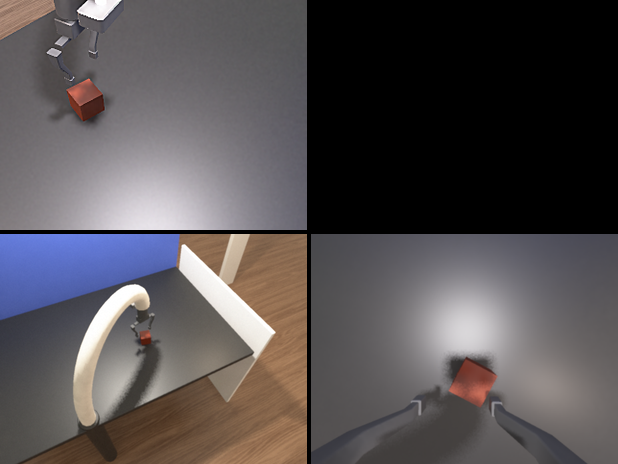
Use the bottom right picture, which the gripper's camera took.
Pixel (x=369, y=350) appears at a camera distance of 23cm.
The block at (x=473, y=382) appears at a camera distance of 18cm.
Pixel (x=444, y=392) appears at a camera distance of 23cm.
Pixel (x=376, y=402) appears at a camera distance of 23cm.
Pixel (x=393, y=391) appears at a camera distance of 23cm.
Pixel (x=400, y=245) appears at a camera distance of 23cm.
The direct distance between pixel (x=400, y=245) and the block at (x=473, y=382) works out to 27cm.
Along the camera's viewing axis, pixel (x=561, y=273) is 22cm out.
